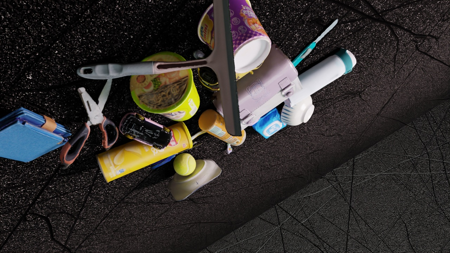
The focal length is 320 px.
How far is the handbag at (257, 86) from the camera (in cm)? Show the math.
Edge pixels: (221, 115), (289, 58)
Physical span across the view ≈ 21.0 cm
Apparent span = √((289 - 221)² + (115 - 58)²) = 89 px
Distance = focal length × physical span / apparent span = 320 × 21.0 / 89 = 75.5 cm
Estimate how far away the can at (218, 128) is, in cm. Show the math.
Edge pixels: (200, 116), (245, 139)
Physical span across the view ≈ 13.5 cm
Apparent span = √((245 - 200)² + (139 - 116)²) = 51 px
Distance = focal length × physical span / apparent span = 320 × 13.5 / 51 = 84.7 cm
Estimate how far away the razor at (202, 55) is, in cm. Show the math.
Edge pixels: (193, 51), (238, 79)
Physical span across the view ≈ 10.8 cm
Apparent span = √((238 - 193)² + (79 - 51)²) = 53 px
Distance = focal length × physical span / apparent span = 320 × 10.8 / 53 = 65.2 cm
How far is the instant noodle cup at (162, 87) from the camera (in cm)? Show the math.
Edge pixels: (130, 90), (197, 90)
Physical span across the view ≈ 12.5 cm
Apparent span = 197 - 130 = 67 px
Distance = focal length × physical span / apparent span = 320 × 12.5 / 67 = 59.7 cm
